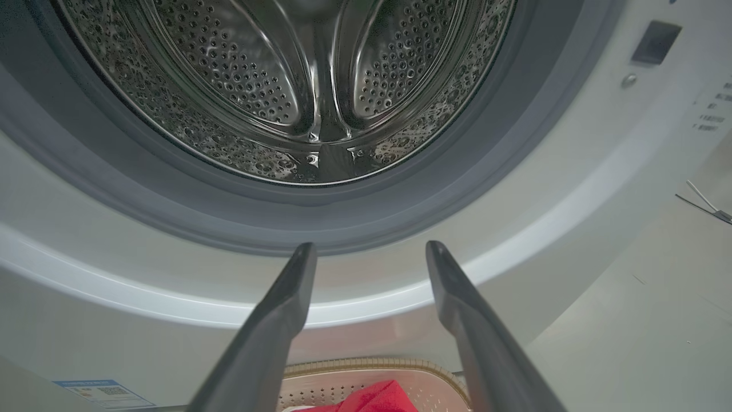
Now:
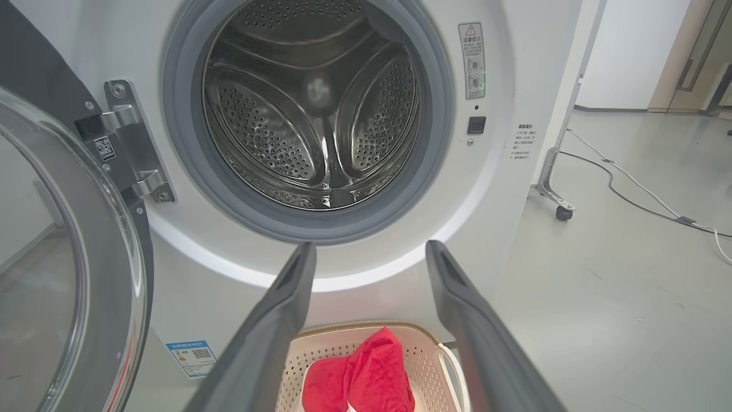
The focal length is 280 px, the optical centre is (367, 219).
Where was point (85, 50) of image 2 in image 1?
out of view
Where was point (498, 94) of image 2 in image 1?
out of view
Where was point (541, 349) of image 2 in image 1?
[568, 367]
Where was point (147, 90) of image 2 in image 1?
out of view
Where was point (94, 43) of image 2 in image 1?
out of view
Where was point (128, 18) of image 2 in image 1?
out of view
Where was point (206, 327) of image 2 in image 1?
[106, 363]
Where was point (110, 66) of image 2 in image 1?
out of view
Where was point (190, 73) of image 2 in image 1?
out of view
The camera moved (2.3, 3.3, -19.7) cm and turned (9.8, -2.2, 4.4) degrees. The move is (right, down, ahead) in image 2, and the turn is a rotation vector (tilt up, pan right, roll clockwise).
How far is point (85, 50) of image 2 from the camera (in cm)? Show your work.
Match in image 1: out of view, so can't triangulate
Depth: about 23.1 cm
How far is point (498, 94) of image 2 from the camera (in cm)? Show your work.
Match in image 1: out of view, so can't triangulate
Depth: about 31.6 cm
